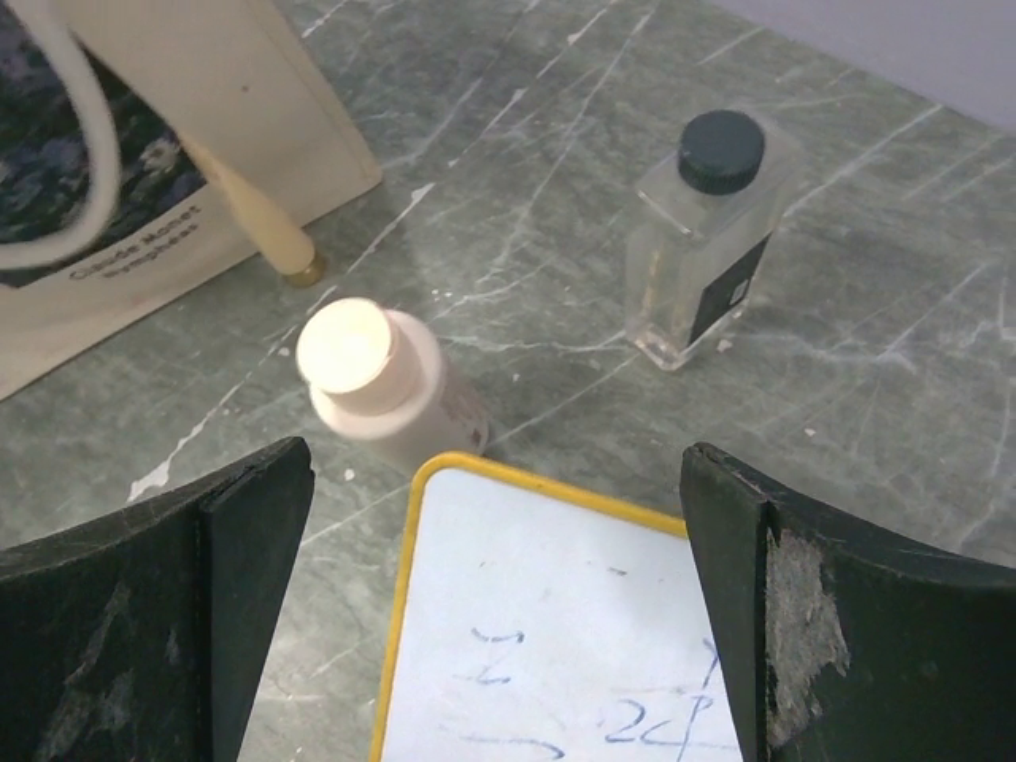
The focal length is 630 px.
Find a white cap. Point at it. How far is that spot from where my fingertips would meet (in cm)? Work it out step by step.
Where the fingertips would meet: pixel (506, 447), depth ≈ 14.9 cm
White cap: pixel (354, 356), depth ≈ 27.8 cm
Forward = object depth - fingertip depth = 27.8 - 14.9 = 12.9 cm
Right of the fingertips ≈ -7.1 cm
Down from the fingertips ≈ -2.6 cm
Straight-line distance = √(forward² + right² + down²) = √(12.9² + (-7.1)² + (-2.6)²) = 15.0 cm
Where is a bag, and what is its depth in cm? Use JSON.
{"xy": [219, 70], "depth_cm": 38.1}
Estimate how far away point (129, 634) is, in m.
0.080
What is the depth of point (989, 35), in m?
0.401
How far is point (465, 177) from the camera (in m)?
0.498
